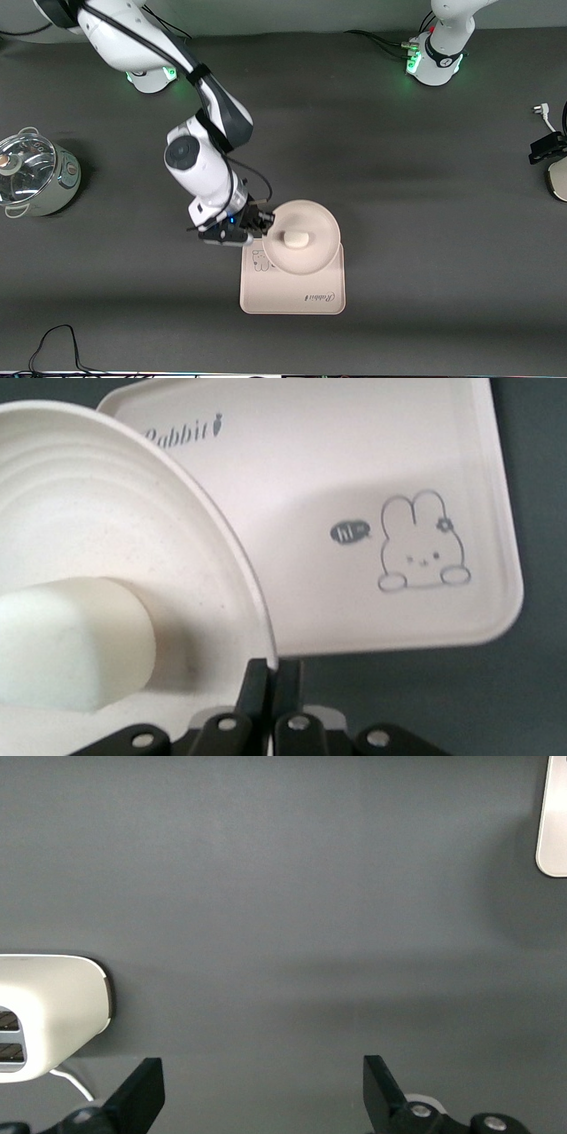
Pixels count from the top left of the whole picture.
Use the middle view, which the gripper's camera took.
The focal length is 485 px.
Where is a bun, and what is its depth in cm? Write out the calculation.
Location: (63, 642)
Edge pixels: (61, 581), (61, 710)
Span in pixels = 710 − 581 = 129 px
Physical span ≈ 4.3 cm
Depth = focal length × physical span ÷ span in pixels = 485 × 4.3 ÷ 129 = 16.2 cm
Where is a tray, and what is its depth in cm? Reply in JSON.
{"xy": [370, 435], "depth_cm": 32.9}
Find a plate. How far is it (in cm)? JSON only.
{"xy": [55, 497], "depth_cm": 18.8}
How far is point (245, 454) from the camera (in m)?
0.36
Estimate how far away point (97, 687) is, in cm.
15.4
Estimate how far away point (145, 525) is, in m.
0.18
